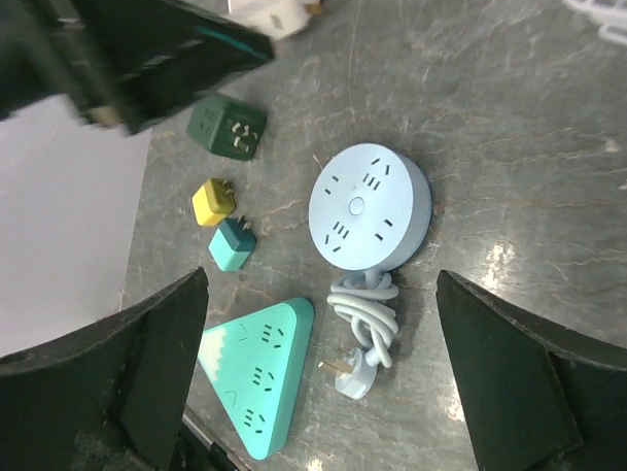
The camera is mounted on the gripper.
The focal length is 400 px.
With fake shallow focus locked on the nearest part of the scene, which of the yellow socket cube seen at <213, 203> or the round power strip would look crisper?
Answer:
The round power strip
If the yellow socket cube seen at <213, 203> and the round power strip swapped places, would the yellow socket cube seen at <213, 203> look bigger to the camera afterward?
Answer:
Yes
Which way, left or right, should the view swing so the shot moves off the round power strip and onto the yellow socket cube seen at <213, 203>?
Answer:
Left
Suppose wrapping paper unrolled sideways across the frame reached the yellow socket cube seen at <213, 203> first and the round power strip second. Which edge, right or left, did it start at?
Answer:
Left
